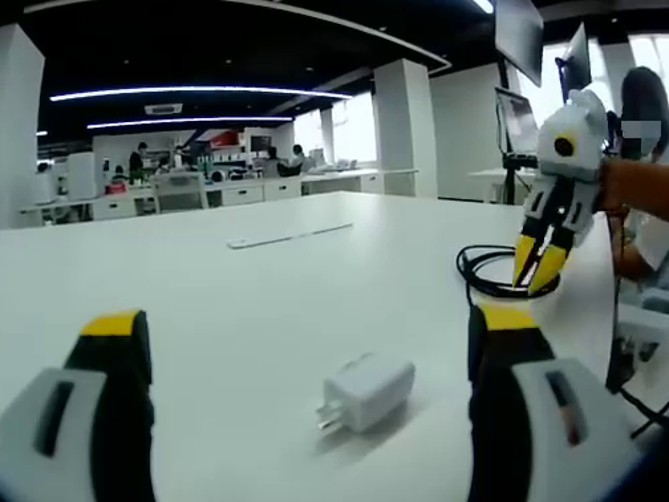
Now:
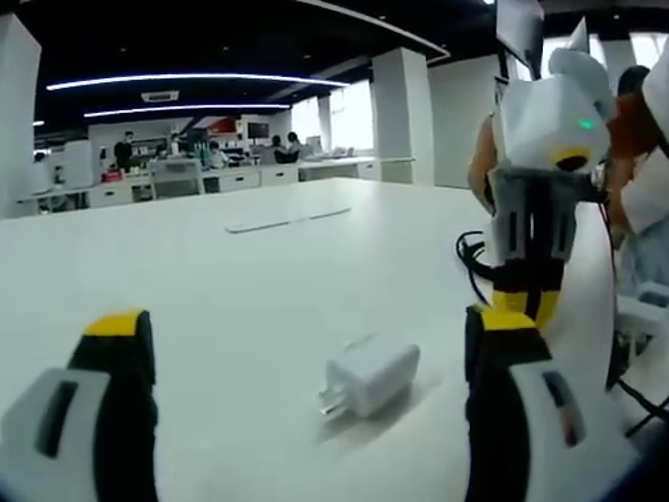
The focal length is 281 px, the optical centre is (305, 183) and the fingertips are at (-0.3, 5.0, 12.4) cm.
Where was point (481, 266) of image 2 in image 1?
[479, 280]
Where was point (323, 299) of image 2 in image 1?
[323, 316]
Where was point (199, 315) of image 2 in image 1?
[199, 328]
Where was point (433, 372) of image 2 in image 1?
[429, 388]
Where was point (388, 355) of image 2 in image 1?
[385, 373]
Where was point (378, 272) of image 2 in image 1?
[379, 289]
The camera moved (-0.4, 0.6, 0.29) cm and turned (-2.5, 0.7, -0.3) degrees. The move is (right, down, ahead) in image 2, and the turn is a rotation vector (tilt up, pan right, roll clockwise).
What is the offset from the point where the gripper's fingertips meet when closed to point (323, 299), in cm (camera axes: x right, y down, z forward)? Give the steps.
Match in image 1: (323, 316)
Lens distortion: small
With the camera's turn undone = (323, 316) rotated by (2.5, -0.7, 0.3) degrees = (319, 301)
Disparity in x = 319 - 323 = -4 px, too small to triangulate
Estimated depth ≈ 27.1 cm
Right of the camera ≈ 1.8 cm
Down from the camera ≈ 11.9 cm
Offset = (right, down, depth) - fingertips = (1.8, 11.9, 27.1) - (-0.3, 5.0, 12.4) = (2.1, 6.9, 14.7) cm
Is that point where the fingertips would close? no
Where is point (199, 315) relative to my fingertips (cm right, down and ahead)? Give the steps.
Match in image 1: (199, 328)
Lens distortion: too large to triangulate
Estimated depth ≈ 24.1 cm
Right of the camera ≈ -10.5 cm
Down from the camera ≈ 13.0 cm
Offset = (right, down, depth) - fingertips = (-10.5, 13.0, 24.1) - (-0.3, 5.0, 12.4) = (-10.2, 8.0, 11.7) cm
Is that point where the fingertips would close? no
